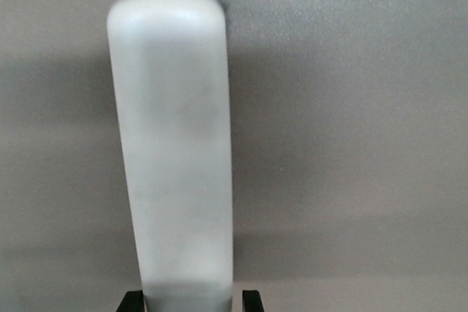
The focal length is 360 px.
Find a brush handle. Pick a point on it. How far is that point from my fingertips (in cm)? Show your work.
Where the fingertips would meet: at (191, 308), depth ≈ 16.4 cm
Brush handle: at (167, 33), depth ≈ 11.7 cm
Ahead = object depth - fingertip depth = 11.7 - 16.4 = -4.7 cm
Right of the fingertips ≈ -0.5 cm
Down from the fingertips ≈ -10.7 cm
Straight-line distance = sqrt(ahead^2 + right^2 + down^2) = sqrt((-4.7)^2 + (-0.5)^2 + (-10.7)^2) = 11.7 cm
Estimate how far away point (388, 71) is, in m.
0.152
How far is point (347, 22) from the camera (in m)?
0.146
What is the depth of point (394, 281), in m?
0.189
